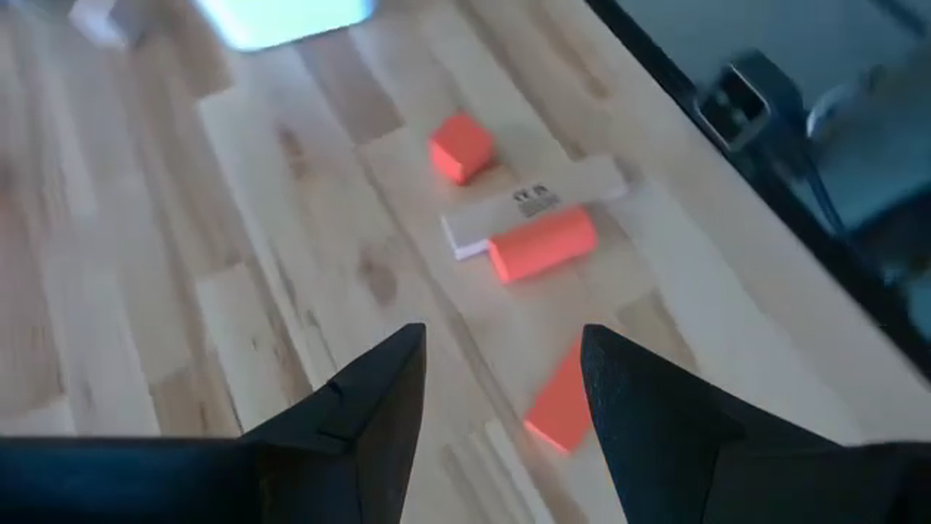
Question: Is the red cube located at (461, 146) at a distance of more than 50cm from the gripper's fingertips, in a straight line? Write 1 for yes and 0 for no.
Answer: 0

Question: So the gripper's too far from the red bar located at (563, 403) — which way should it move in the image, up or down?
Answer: down

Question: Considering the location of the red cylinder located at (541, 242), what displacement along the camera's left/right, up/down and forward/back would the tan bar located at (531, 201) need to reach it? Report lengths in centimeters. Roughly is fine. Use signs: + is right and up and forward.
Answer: 0, -3, -2

